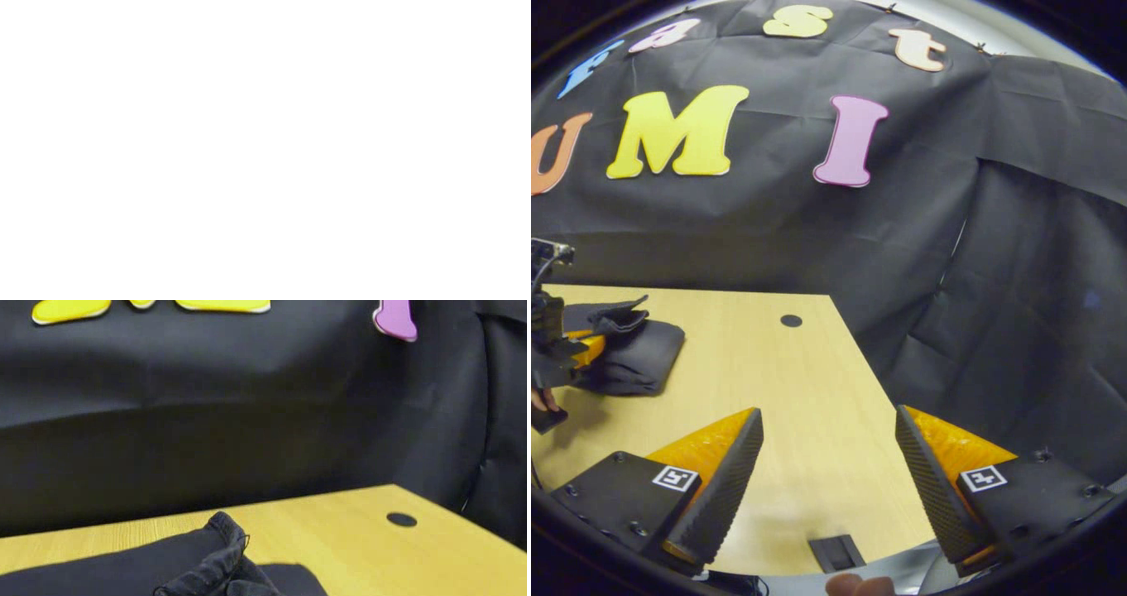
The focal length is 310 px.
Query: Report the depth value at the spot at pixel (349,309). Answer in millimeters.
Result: 497mm.
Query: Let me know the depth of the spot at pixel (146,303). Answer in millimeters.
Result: 331mm.
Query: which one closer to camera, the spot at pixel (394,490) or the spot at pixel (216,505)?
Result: The spot at pixel (216,505).
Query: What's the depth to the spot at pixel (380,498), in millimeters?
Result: 560mm.
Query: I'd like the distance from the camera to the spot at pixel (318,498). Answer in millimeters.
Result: 520mm.
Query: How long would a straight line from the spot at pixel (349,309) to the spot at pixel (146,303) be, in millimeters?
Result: 351mm.
